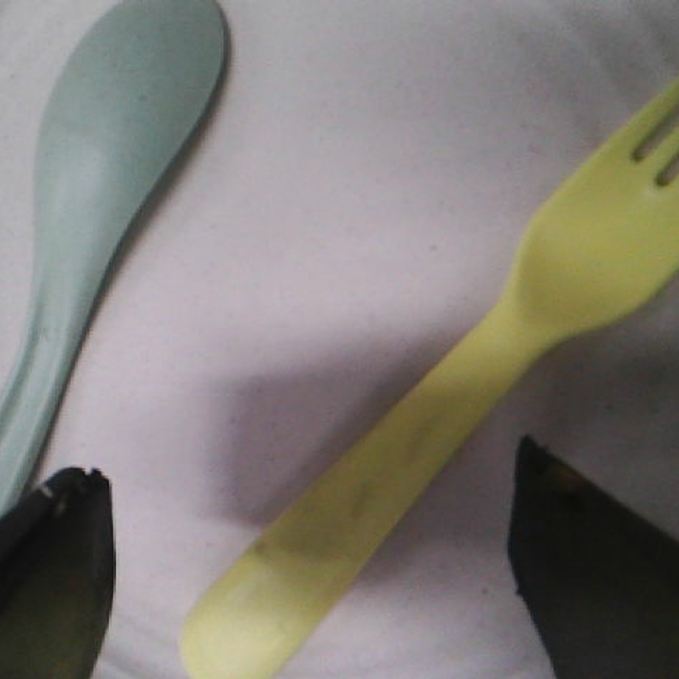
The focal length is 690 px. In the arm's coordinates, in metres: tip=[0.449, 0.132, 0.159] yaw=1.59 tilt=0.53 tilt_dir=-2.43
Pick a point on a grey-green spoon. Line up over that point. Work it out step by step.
Grey-green spoon: at (135, 88)
Going straight down, the gripper lands at: (353, 485)
Gap right in the picture ≈ -0.044 m
Gap up in the picture ≈ 0.085 m
Picture right, in the arm's axes = (cos(yaw), sin(yaw)) = (cos(1.59), sin(1.59)) = (-0.019, 1.000)
Picture up, in the arm's axes = (-sin(yaw), cos(yaw)) = (-1.000, -0.019)
Move = gap right · picture right + gap up · picture up = -0.044 · (-0.019, 1.000) + 0.085 · (-1.000, -0.019) = (-0.084, -0.046) m
New position = tip + move = (0.449, 0.132) + (-0.084, -0.046) = (0.365, 0.086) m
Distance to move = √((-0.084)² + (-0.046)²) = 0.096 m
Already lined up (within 0.02 m)? 0.096 ≥ 0.02, so no
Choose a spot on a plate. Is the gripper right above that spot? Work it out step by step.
Plate: at (333, 234)
Going straight down, the gripper lands at: (353, 485)
Gap right in the picture ≈ -0.006 m
Gap up in the picture ≈ 0.053 m
Picture right, in the arm's axes = (cos(yaw), sin(yaw)) = (cos(1.59), sin(1.59)) = (-0.019, 1.000)
Picture up, in the arm's axes = (-sin(yaw), cos(yaw)) = (-1.000, -0.019)
Move = gap right · picture right + gap up · picture up = -0.006 · (-0.019, 1.000) + 0.053 · (-1.000, -0.019) = (-0.053, -0.007) m
New position = tip + move = (0.449, 0.132) + (-0.053, -0.007) = (0.396, 0.125) m
Distance to move = √((-0.053)² + (-0.007)²) = 0.053 m
Lined up (within 0.02 m)? 0.053 ≥ 0.02, so no
